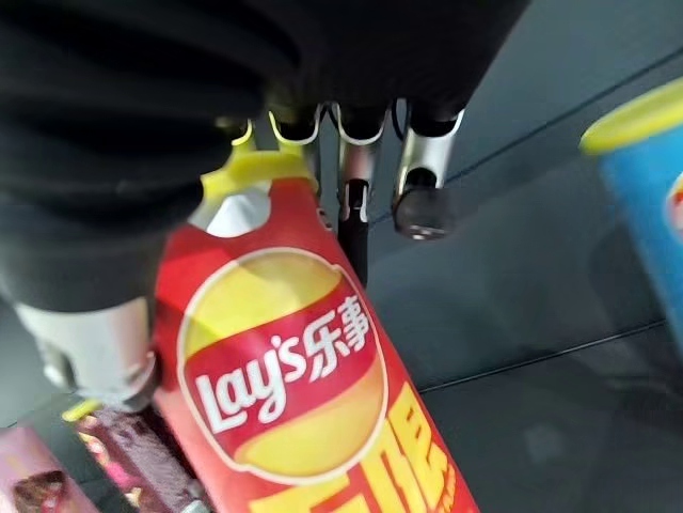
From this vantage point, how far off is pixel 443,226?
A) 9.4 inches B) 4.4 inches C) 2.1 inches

B) 4.4 inches

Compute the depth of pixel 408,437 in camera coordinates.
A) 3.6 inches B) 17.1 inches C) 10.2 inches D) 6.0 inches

A) 3.6 inches

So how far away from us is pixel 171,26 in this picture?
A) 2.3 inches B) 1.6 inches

B) 1.6 inches

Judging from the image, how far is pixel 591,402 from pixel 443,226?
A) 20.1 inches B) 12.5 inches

B) 12.5 inches

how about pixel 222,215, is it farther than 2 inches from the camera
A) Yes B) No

A) Yes

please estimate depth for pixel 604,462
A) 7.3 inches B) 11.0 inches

B) 11.0 inches

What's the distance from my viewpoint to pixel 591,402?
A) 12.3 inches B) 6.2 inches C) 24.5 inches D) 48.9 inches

A) 12.3 inches

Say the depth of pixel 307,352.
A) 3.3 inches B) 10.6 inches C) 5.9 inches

A) 3.3 inches

